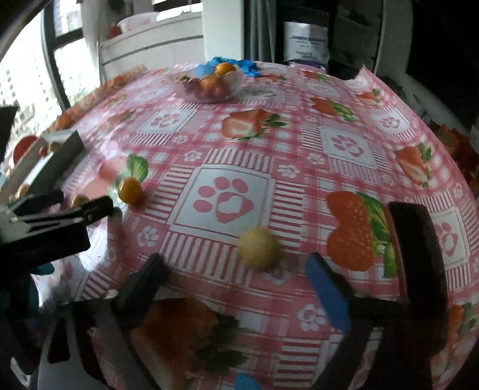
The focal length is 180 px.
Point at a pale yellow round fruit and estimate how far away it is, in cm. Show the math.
Location: (260, 251)
Edge pixels: (241, 259), (278, 240)
Size in pixels = √((278 − 241)² + (259 − 240)²) = 42 px
Actual size ≈ 2.6 cm
Distance = focal length × actual size ÷ size in pixels = 180 × 2.6 ÷ 42 = 11.1 cm
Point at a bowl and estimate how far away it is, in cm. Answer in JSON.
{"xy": [215, 90], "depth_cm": 23.6}
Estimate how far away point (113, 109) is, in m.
0.30
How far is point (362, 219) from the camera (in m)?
0.13
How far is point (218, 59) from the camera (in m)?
0.39
